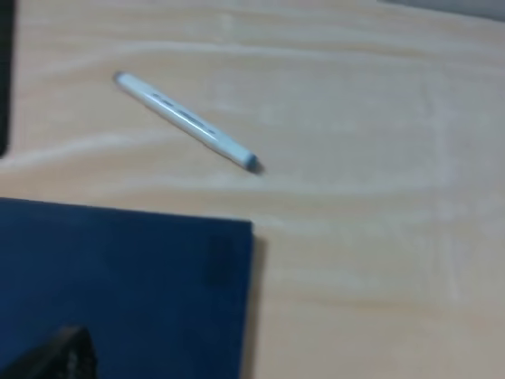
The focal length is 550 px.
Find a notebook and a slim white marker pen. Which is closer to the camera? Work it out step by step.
Notebook: pixel (156, 284), depth ≈ 40.3 cm
Slim white marker pen: pixel (161, 104), depth ≈ 48.3 cm
Comparison: 40.3 < 48.3
Closer to the camera: notebook
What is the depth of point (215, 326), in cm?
39.2
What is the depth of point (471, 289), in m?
0.44
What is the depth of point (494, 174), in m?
0.49
